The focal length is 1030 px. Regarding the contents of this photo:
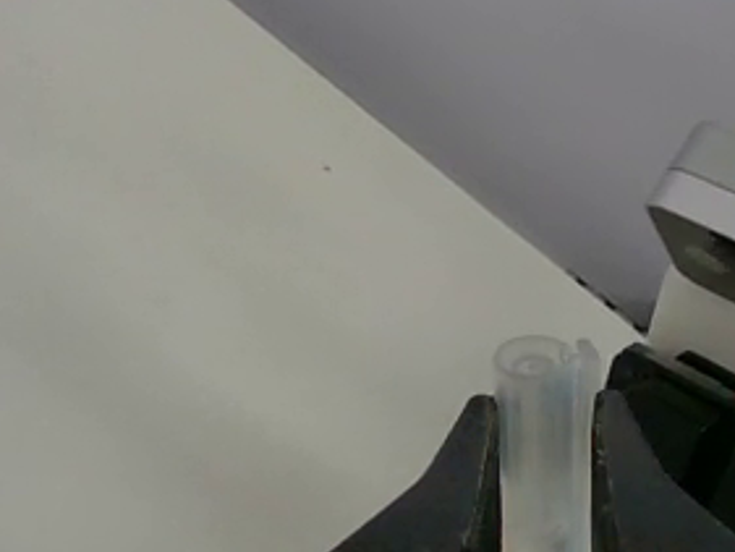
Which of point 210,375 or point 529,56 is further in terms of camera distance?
point 529,56

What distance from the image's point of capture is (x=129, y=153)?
0.600 meters

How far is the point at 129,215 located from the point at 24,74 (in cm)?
10.2

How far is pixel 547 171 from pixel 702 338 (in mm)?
580

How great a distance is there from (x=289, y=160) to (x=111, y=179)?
0.127m

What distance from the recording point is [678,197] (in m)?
0.201

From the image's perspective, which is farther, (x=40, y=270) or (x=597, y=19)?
(x=597, y=19)

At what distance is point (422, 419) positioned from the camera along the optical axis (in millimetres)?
582

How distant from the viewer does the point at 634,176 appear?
0.774m

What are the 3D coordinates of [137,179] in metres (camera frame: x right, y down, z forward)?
(-0.122, -0.053, 0.589)

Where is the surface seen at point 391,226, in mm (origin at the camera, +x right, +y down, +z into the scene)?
(17, -33, 683)

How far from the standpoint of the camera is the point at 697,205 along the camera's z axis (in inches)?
7.82

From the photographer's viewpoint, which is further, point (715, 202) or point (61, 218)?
point (61, 218)

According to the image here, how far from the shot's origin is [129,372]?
0.504 m

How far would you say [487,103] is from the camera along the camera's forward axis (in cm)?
78.9

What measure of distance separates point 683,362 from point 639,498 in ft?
0.461

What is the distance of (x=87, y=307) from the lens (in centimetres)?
51.7
